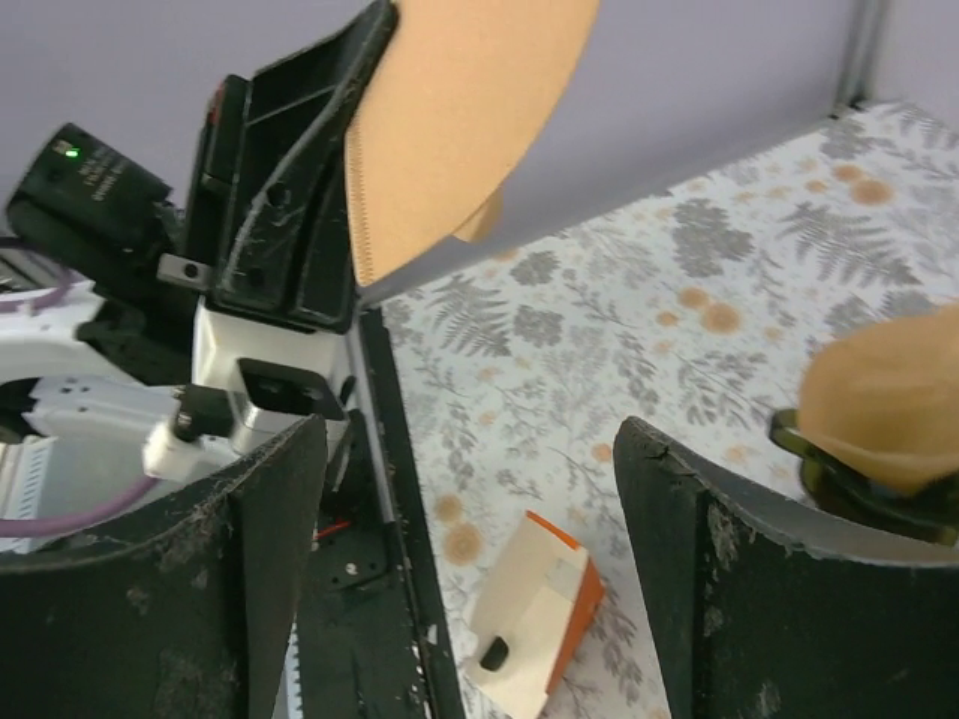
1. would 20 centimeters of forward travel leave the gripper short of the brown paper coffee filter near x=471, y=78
no
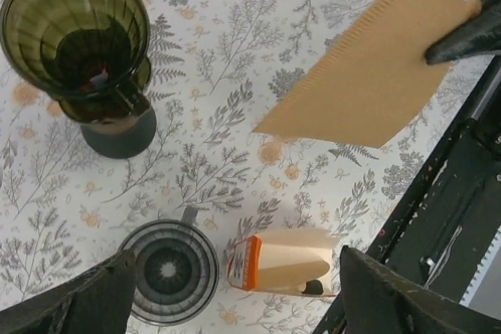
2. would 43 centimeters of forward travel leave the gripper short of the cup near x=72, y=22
no
